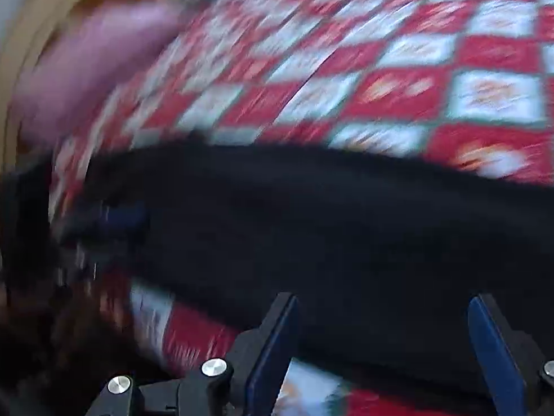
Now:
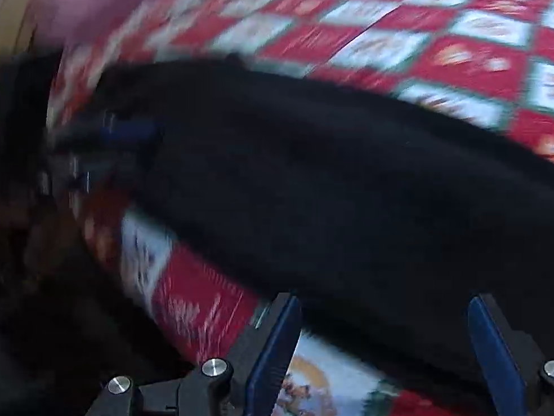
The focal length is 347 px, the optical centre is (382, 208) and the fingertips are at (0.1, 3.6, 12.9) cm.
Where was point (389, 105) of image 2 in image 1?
[326, 153]
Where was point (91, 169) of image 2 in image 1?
[96, 261]
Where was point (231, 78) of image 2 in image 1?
[194, 155]
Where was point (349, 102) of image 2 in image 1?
[295, 158]
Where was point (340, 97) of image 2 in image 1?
[286, 155]
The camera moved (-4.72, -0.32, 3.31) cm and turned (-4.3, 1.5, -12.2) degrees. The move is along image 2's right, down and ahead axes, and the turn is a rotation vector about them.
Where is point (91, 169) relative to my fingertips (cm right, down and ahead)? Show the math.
In image 1: (96, 261)
Lens distortion: too large to triangulate
Estimated depth: about 16.7 cm
Right of the camera: about -19.1 cm
Down from the camera: about -2.5 cm
From the fingertips = (right, down, depth) - fingertips = (-19.1, -2.5, 16.7) - (0.1, 3.6, 12.9) = (-19.2, -6.1, 3.8) cm
If I closed now, would that point be between the fingertips? no
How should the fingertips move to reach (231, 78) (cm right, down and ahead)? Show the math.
In image 1: (194, 155)
Lens distortion: too large to triangulate
Estimated depth: about 26.4 cm
Right of the camera: about -13.1 cm
Down from the camera: about -11.3 cm
From the fingertips = (right, down, depth) - fingertips = (-13.1, -11.3, 26.4) - (0.1, 3.6, 12.9) = (-13.2, -14.9, 13.5) cm
If I closed now, would that point be between the fingertips? no
